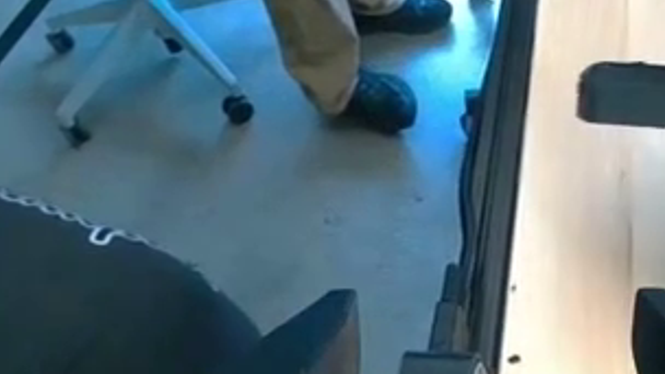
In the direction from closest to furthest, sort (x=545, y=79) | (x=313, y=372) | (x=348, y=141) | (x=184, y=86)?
(x=313, y=372) → (x=545, y=79) → (x=348, y=141) → (x=184, y=86)

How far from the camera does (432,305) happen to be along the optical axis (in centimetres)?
122.5

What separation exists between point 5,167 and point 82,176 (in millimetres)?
216

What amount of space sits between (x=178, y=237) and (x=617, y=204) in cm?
125.2

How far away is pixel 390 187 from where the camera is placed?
1424mm

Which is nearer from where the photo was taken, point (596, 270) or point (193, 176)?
point (596, 270)

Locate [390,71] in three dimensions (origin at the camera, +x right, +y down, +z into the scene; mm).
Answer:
(141, -270, 1653)

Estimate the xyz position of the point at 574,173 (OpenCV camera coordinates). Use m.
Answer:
(0.115, -0.006, 0.323)

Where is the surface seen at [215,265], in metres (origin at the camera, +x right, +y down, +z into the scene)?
(-0.216, 0.151, 1.406)

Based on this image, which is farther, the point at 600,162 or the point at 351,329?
the point at 600,162

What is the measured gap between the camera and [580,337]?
270 millimetres

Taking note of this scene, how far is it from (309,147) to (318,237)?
0.814 feet

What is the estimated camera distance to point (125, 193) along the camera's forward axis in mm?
1603

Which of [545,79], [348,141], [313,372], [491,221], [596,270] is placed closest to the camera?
[313,372]

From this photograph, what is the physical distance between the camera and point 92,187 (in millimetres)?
1640

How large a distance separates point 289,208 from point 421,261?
0.309 metres

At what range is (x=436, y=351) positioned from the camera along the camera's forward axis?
226mm

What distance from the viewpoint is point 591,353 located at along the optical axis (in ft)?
0.868

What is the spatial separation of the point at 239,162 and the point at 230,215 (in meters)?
0.144

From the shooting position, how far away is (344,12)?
4.554ft

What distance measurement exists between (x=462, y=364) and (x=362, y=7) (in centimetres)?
152.5

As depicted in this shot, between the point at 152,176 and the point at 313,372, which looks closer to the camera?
the point at 313,372

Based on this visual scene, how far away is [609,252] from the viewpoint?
0.291 meters
